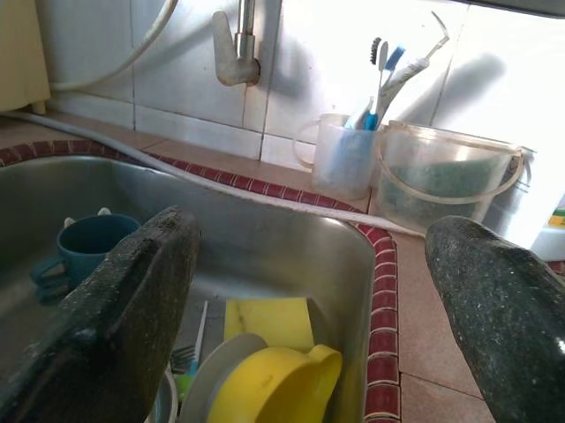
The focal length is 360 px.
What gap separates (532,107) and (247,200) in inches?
12.31

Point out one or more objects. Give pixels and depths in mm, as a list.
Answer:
- sponge (269, 322): 394 mm

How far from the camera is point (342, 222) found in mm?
364

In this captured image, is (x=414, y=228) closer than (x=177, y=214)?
No

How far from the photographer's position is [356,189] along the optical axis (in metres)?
0.39

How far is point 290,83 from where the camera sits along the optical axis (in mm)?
427

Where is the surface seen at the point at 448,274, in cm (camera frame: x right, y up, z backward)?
(4.2, -1.7, -8.9)

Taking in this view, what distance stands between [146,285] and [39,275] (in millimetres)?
359

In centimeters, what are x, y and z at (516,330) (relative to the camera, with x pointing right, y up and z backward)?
(4.3, -2.3, -6.5)

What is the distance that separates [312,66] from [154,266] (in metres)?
0.39

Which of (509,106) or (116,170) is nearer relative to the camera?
(509,106)

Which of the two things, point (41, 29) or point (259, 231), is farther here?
point (41, 29)

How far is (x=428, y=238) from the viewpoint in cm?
10.2

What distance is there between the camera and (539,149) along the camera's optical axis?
0.31 meters

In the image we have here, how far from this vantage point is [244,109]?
45.5 centimetres

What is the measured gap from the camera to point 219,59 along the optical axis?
36.1cm

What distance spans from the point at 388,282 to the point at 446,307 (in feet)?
0.62

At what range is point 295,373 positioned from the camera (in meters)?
0.25
